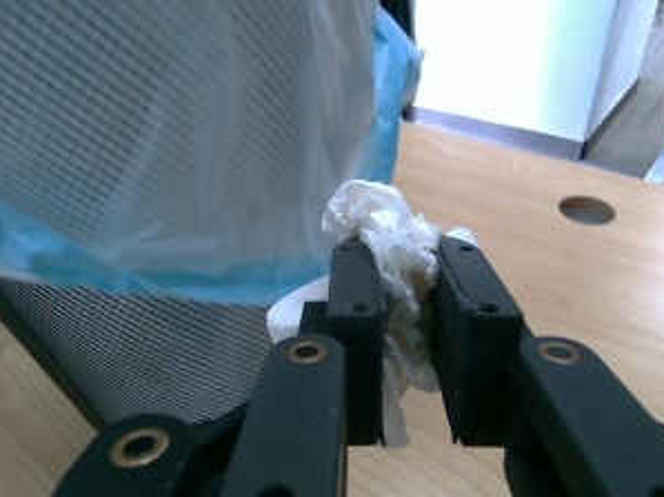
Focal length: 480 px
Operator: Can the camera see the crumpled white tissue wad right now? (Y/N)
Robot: Y
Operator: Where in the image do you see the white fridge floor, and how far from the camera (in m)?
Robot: no white fridge floor in this image
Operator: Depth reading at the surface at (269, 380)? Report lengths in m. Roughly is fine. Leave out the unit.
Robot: 0.06
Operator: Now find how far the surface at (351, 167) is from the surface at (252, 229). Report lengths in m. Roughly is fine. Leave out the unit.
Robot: 0.05
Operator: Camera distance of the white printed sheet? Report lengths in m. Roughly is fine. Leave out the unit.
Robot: no white printed sheet in view
